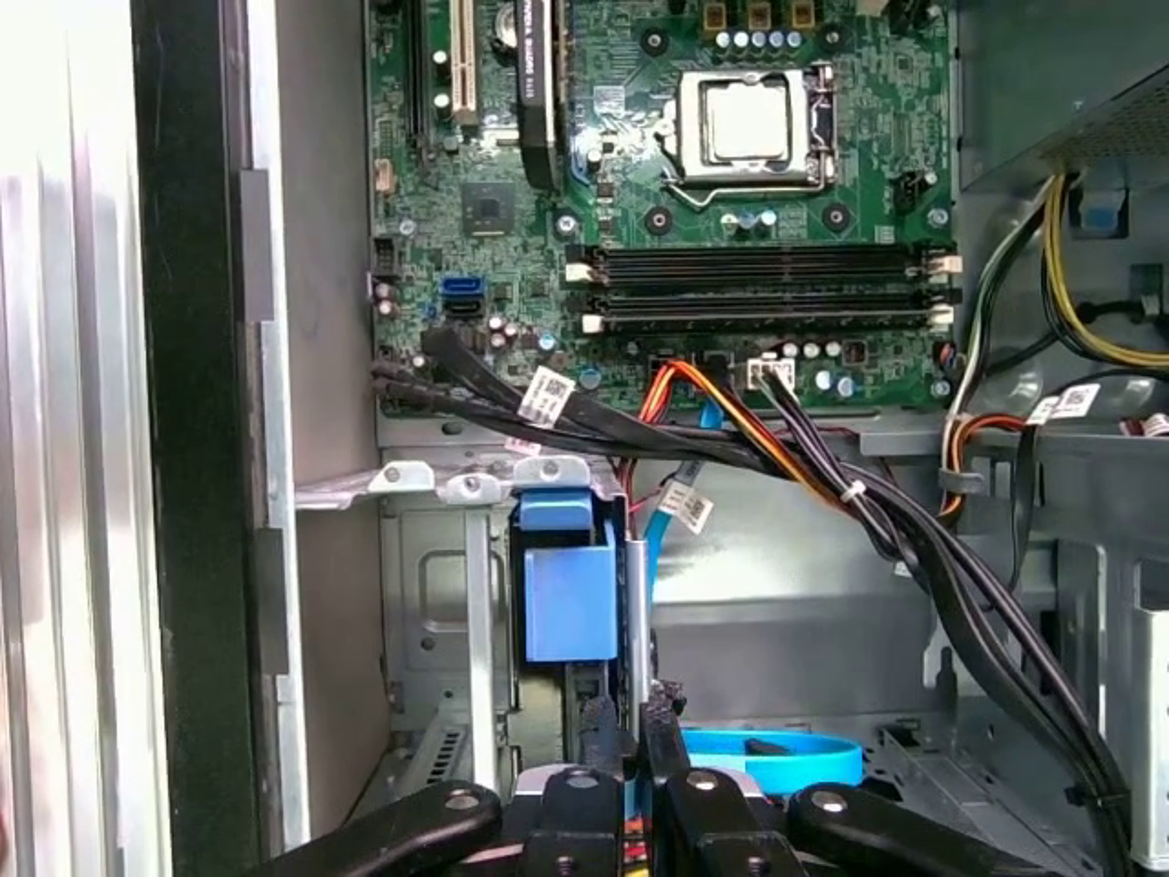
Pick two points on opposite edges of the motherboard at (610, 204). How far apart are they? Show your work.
Actual size ~ 24.3 cm
Endpoints: (373, 204), (950, 204)
Size in the image = 950 - 373 = 577 px
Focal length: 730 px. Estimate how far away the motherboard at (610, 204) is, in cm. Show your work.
Depth = focal length * actual size / size in the image = 730 * 24.3 / 577 = 30.7 cm
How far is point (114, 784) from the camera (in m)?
0.330
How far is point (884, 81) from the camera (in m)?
0.302
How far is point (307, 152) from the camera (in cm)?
23.1
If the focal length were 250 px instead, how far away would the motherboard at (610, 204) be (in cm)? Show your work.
Depth = focal length * actual size / size in the image = 250 * 24.3 / 577 = 10.5 cm
